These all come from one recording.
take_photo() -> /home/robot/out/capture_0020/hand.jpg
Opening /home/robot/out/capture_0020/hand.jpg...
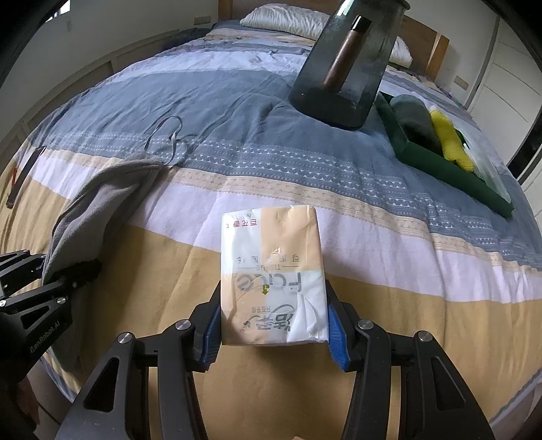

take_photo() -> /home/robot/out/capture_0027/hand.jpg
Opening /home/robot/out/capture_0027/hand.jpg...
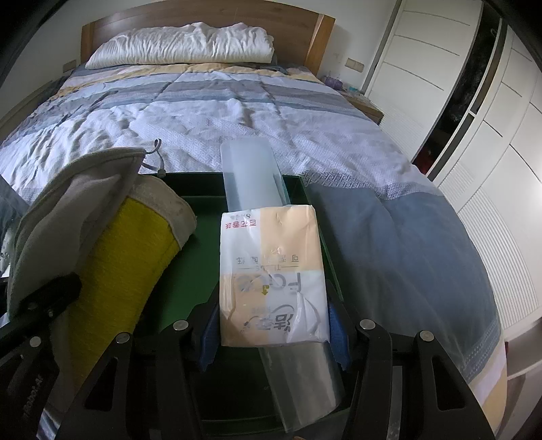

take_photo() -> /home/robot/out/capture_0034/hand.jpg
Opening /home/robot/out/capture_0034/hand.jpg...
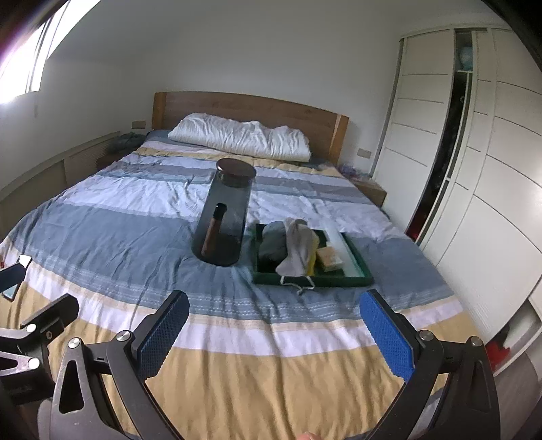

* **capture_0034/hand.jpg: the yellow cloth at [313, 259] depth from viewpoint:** 47.8 centimeters
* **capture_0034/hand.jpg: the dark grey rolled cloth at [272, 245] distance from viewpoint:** 49.3 centimeters
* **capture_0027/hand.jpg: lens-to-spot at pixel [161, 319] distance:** 12.3 centimeters
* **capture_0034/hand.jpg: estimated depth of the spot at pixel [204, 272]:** 42.9 centimeters
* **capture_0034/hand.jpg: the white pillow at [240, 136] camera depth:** 124.3 centimeters
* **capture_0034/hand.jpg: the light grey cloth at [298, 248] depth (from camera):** 47.4 centimeters
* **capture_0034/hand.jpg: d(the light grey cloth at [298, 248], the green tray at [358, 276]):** 16.1 centimeters
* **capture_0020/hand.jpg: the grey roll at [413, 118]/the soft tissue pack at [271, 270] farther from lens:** the grey roll
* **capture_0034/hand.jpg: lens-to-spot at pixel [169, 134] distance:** 119.2 centimeters
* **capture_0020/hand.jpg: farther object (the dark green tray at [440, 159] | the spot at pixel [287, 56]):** the spot at pixel [287, 56]
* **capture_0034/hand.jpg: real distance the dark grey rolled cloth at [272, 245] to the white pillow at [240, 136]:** 100.3 centimeters
